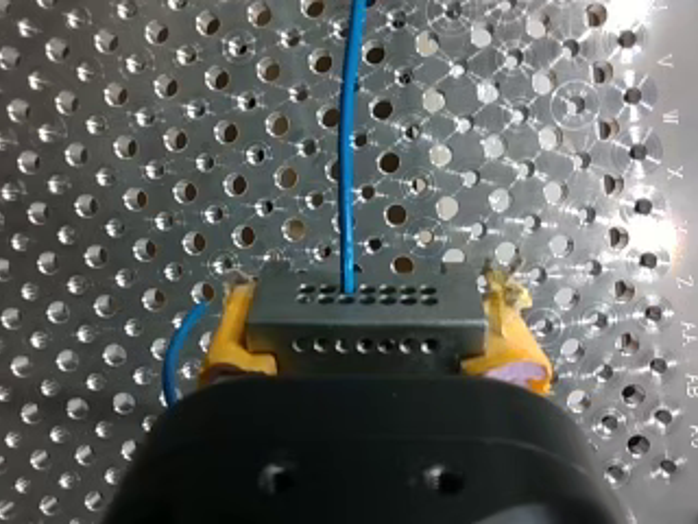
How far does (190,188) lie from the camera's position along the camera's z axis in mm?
260

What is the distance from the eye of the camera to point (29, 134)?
0.262 meters

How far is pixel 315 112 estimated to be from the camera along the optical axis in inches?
9.85

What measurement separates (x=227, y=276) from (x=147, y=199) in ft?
0.143

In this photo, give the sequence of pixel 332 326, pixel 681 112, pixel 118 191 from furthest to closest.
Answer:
1. pixel 118 191
2. pixel 681 112
3. pixel 332 326

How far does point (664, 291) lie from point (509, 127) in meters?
0.085

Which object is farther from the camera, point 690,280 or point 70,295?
point 70,295

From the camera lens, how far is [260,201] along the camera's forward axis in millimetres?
257

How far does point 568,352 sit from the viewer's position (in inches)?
9.88

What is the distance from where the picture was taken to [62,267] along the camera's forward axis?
267 millimetres

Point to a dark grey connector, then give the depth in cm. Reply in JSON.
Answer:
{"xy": [367, 313], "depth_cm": 11.7}

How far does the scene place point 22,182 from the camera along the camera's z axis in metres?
0.265

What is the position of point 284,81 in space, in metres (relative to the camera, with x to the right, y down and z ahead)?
(-0.024, -0.068, 0.250)

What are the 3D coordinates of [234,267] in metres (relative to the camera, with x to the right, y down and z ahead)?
(-0.045, 0.002, 0.260)

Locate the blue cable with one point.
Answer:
(347, 132)

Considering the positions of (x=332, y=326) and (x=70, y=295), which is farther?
(x=70, y=295)

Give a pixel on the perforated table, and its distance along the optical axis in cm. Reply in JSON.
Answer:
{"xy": [46, 164], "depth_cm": 26.3}

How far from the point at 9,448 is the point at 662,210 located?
279 mm

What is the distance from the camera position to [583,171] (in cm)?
24.3
